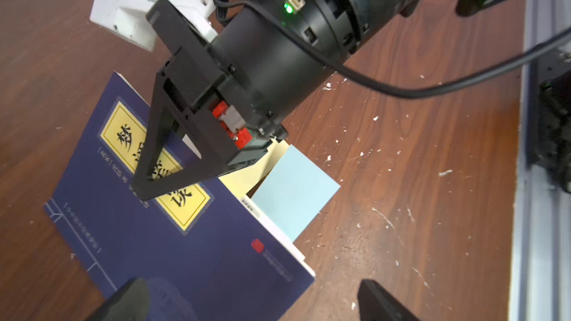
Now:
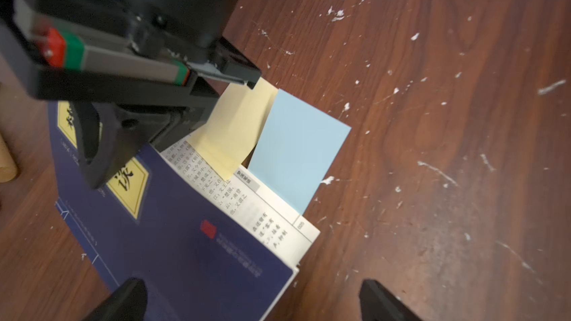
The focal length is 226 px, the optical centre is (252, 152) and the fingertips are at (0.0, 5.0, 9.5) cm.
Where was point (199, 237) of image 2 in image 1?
[246, 251]
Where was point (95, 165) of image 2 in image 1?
[162, 184]
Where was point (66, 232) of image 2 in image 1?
[51, 229]
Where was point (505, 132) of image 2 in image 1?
[421, 197]
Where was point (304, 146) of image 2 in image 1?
[302, 184]
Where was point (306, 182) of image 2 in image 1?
[301, 215]
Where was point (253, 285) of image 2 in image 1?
[282, 288]
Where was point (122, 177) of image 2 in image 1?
[178, 195]
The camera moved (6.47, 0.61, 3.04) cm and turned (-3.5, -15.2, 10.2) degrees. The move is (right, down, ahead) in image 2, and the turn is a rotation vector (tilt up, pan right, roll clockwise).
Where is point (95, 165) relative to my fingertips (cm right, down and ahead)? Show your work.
In image 1: (162, 184)
Lens distortion: small
With the camera's turn undone = (162, 184) rotated by (3.5, 15.2, -10.2) degrees = (232, 178)
Parallax in x = 232 - 95 = 137 px
Pixels from centre = 232 - 252 = -20 px
Depth = (focal length × move right - pixels from centre × move ahead) / parallax = (226 × 6.47 - (-20) × 3.04) / 137 = (1462.22 - (-60.8)) / 137 = 1523.02 / 137 = 11.1 cm
Right of the camera = (x - centre x) × depth / focal length = (95 - 252) × 11.1 / 226 = -7.7 cm
Down from the camera = (y - centre y) × depth / focal length = (165 - 152) × 11.1 / 226 = 0.6 cm
From the fingertips = (right, down, depth) - fingertips = (-7.7, 0.6, 11.1) - (0.0, 5.0, 9.5) = (-7.7, -4.4, 1.6) cm
Between the fingers? no
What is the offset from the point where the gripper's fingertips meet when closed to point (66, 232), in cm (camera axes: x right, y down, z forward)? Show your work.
In image 1: (51, 229)
Lens distortion: small
With the camera's turn undone = (51, 229) rotated by (3.5, 15.2, -10.2) degrees = (154, 227)
Parallax in x = 154 - 66 = 88 px
Pixels from centre = 154 - 252 = -98 px
Depth = (focal length × move right - pixels from centre × move ahead) / parallax = (226 × 6.47 - (-98) × 3.04) / 88 = (1462.22 - (-297.92)) / 88 = 1760.14 / 88 = 20.0 cm
Right of the camera ≈ -16.5 cm
Down from the camera ≈ 6.6 cm
From the fingertips = (right, down, depth) - fingertips = (-16.5, 6.6, 20.0) - (0.0, 5.0, 9.5) = (-16.5, 1.6, 10.5) cm
Between the fingers? no
